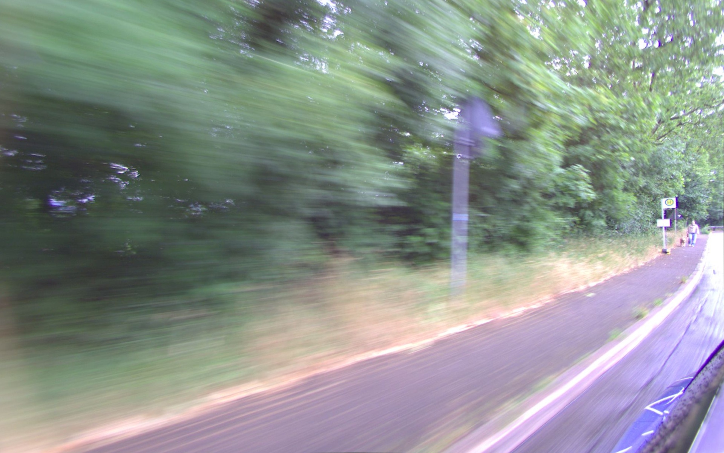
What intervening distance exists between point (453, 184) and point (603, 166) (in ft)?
23.3

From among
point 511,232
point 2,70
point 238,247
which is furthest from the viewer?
point 511,232

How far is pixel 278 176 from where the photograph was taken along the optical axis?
168 inches

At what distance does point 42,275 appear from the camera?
3.48m

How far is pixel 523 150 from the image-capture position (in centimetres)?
721

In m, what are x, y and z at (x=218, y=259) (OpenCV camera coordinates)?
(-1.47, 0.38, 3.97)

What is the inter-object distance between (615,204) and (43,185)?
1356 cm

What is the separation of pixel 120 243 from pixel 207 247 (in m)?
0.85

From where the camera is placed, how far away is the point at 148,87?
1995 mm

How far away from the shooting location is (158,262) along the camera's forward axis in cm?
371

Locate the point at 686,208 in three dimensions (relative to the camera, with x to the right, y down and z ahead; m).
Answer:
(27.01, -1.07, 30.65)

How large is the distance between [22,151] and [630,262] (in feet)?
46.5

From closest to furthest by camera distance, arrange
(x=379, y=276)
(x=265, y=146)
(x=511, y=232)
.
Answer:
(x=265, y=146)
(x=379, y=276)
(x=511, y=232)

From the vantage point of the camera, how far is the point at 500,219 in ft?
26.2

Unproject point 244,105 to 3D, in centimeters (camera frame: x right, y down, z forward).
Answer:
(-76, -76, 254)

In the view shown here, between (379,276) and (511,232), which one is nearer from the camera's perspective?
(379,276)

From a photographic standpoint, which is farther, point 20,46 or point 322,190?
point 322,190

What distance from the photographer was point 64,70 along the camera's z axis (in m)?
1.49

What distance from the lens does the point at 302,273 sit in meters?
5.68

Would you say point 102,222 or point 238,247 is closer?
point 102,222

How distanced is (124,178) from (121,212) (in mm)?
295

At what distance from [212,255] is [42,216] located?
191 centimetres

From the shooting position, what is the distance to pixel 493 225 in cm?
966
